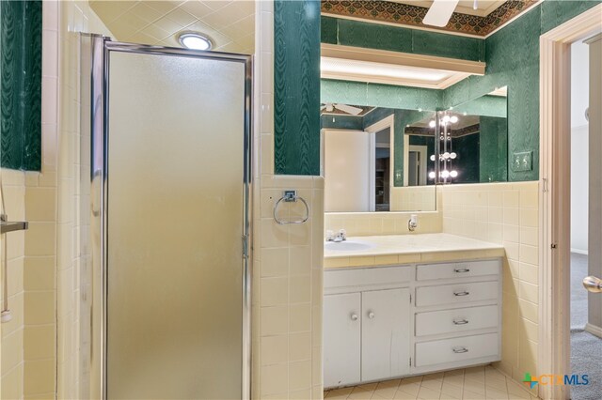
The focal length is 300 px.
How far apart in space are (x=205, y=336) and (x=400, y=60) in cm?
218

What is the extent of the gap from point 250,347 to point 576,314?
3349mm

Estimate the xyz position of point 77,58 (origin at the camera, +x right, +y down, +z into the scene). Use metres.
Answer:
(-0.92, -0.59, 1.25)

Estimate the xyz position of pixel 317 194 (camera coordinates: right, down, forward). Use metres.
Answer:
(0.08, -0.02, 1.42)

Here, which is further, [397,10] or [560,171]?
[397,10]

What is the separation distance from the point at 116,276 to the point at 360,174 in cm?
177

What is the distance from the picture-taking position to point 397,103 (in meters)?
2.51

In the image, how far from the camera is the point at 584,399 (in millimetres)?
1788

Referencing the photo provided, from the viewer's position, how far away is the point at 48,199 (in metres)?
1.16

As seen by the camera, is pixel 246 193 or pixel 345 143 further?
pixel 345 143

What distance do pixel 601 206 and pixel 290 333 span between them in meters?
2.71

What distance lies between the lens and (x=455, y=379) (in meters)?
2.01

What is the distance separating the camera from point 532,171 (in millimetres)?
1910

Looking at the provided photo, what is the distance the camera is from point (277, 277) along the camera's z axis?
1388mm

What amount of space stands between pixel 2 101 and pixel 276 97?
982 mm

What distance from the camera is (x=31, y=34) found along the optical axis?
1.14 m

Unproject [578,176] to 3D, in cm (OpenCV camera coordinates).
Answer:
(479, -40, 522)

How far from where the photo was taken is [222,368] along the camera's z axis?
1425 mm

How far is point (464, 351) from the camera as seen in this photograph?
198 centimetres

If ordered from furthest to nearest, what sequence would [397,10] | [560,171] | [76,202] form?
[397,10]
[560,171]
[76,202]

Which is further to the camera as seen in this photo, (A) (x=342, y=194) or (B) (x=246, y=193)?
(A) (x=342, y=194)

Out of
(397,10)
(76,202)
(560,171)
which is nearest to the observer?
(76,202)

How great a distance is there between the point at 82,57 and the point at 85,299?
103cm
